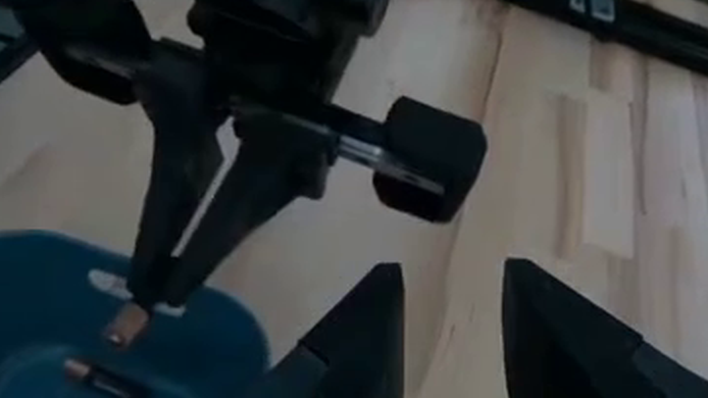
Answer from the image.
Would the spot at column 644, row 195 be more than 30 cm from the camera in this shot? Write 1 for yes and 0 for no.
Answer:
1
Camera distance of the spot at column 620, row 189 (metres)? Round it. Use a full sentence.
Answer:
The camera is separated from the spot at column 620, row 189 by 0.52 m.
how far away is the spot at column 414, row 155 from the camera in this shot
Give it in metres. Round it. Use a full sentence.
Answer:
The range from the camera to the spot at column 414, row 155 is 0.23 m.
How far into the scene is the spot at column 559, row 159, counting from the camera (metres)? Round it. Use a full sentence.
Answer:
Relative to the camera, the spot at column 559, row 159 sits at a depth of 0.53 m.
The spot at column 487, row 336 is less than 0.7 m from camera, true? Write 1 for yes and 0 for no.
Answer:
1
